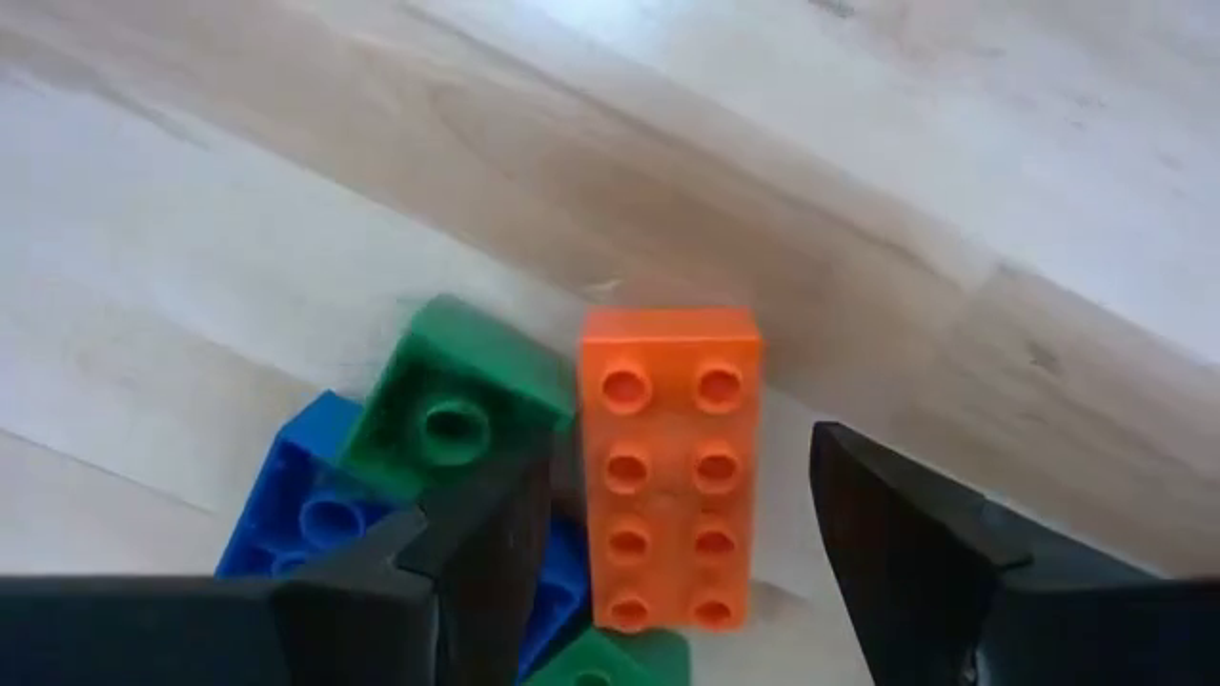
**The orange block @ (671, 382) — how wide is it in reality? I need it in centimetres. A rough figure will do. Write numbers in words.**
three centimetres

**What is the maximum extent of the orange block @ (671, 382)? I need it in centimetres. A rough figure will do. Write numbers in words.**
six centimetres

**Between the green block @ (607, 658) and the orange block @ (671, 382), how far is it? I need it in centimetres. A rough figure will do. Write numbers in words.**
seven centimetres

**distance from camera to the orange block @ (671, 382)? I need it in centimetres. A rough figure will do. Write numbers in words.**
eleven centimetres

